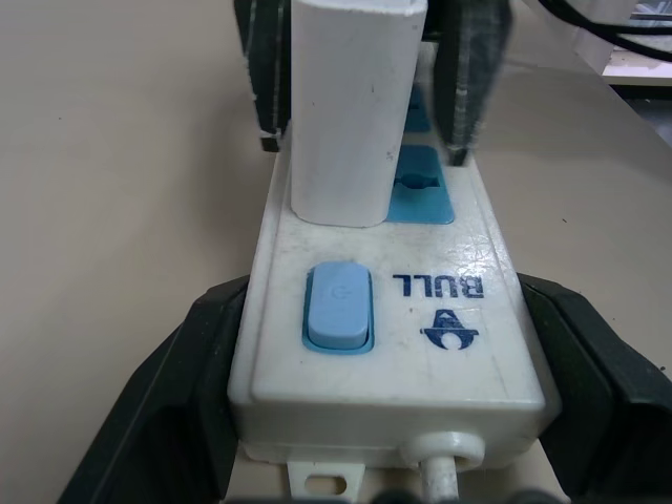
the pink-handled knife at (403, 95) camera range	Pink-handled knife not found.
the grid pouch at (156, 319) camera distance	Grid pouch not visible.
